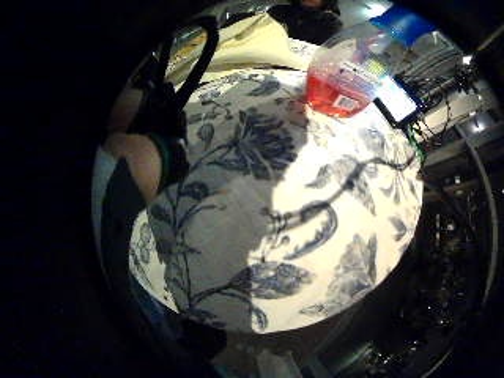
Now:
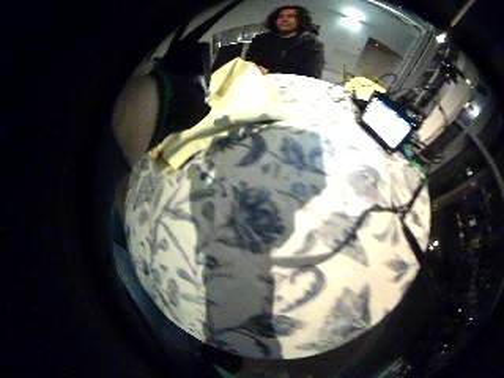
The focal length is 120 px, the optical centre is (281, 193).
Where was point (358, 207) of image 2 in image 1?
[367, 156]
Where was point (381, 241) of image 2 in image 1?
[386, 196]
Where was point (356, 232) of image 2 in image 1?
[366, 180]
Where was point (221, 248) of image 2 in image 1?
[216, 171]
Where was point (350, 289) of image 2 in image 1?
[360, 236]
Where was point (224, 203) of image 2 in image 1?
[227, 126]
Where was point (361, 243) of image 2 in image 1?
[370, 192]
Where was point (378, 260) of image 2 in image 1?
[384, 213]
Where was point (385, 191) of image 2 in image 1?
[388, 154]
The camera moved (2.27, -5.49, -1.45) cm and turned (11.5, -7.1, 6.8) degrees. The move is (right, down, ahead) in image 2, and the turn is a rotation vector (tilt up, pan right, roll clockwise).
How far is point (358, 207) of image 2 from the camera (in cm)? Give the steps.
Same point in image 1: (367, 156)
Lens distortion: too large to triangulate
Depth ≈ 14.2 cm
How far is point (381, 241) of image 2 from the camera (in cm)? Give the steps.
Same point in image 1: (386, 196)
Lens distortion: too large to triangulate
Depth ≈ 12.2 cm
